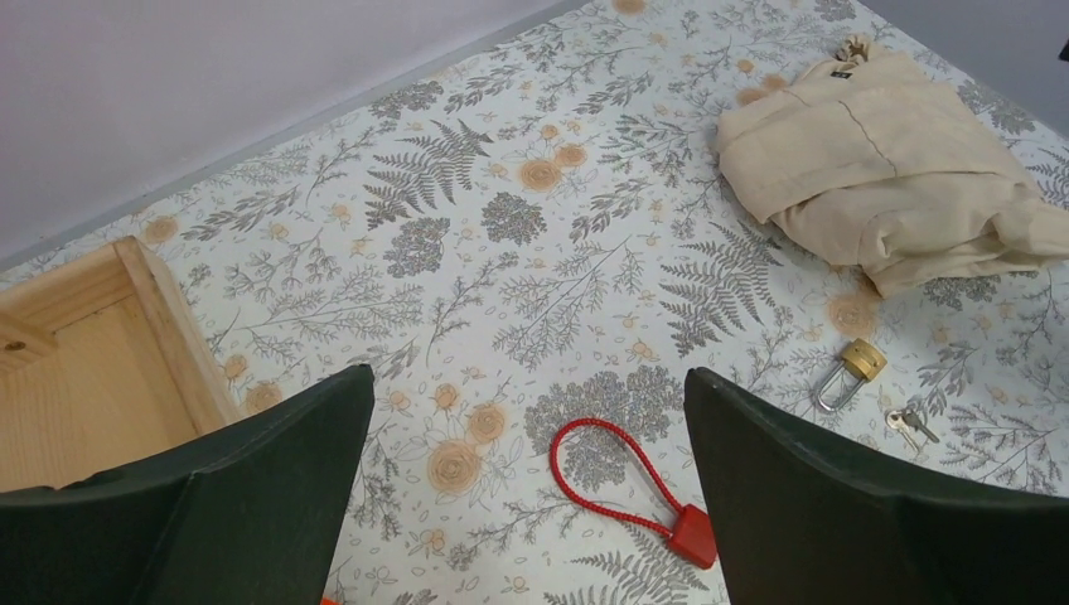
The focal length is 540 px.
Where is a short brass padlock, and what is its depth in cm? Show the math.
Position in the image: (862, 362)
Endpoints: (819, 404), (875, 348)
Span in the image = sqrt((875 - 819)**2 + (404 - 348)**2) = 79 px
Physical span ~ 6.8 cm
Distance = focal length * physical span / span in the image = 540 * 6.8 / 79 = 46.5 cm
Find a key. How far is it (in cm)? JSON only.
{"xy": [896, 419], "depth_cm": 43.6}
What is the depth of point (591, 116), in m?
0.573
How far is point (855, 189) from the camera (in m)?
0.460
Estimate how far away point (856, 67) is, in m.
0.580
